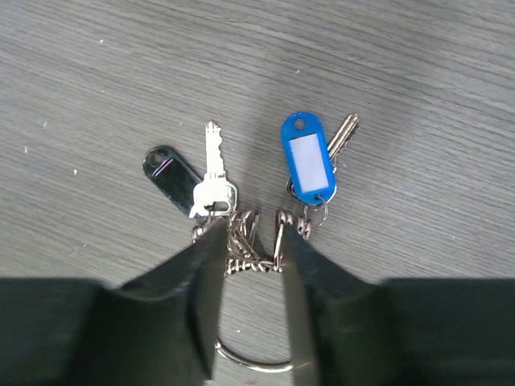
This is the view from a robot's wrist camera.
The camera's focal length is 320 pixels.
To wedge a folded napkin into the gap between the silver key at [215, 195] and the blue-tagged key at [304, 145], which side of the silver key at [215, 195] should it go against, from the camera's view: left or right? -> Right
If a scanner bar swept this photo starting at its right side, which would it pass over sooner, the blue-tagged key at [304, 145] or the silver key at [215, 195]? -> The blue-tagged key
